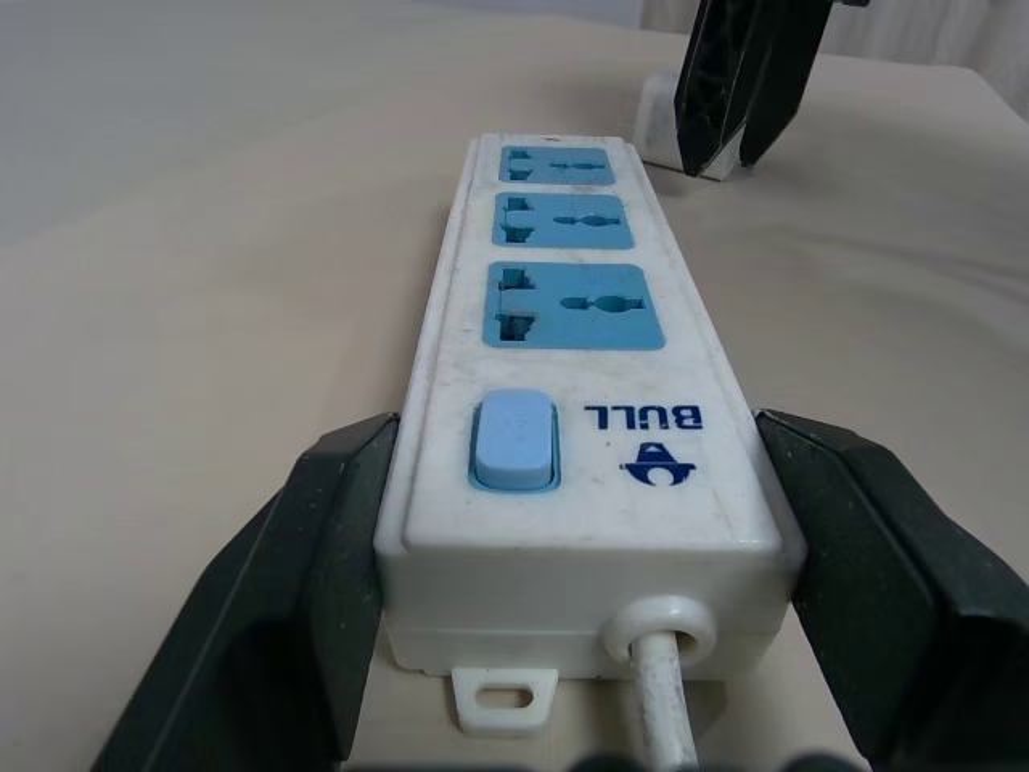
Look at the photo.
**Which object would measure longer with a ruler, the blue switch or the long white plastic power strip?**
The long white plastic power strip.

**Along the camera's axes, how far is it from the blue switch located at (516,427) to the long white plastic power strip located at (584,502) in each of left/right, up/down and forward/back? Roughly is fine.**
Right by 1 cm, down by 1 cm, back by 1 cm.

